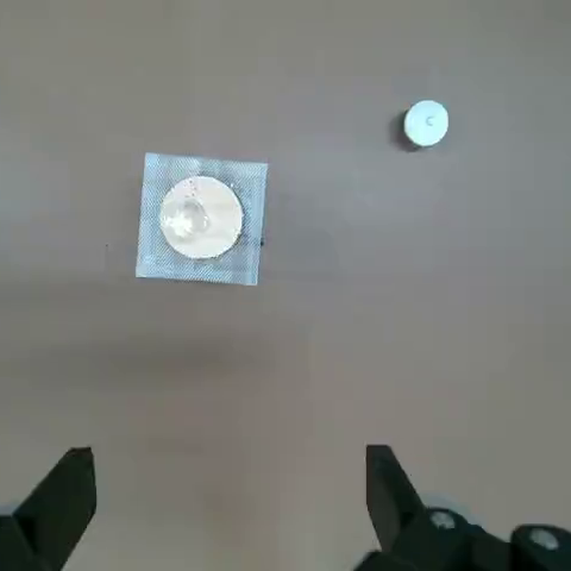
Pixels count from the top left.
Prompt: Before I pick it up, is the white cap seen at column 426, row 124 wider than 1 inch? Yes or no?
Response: yes

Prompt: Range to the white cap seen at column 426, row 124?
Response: 21.2 inches from the camera.

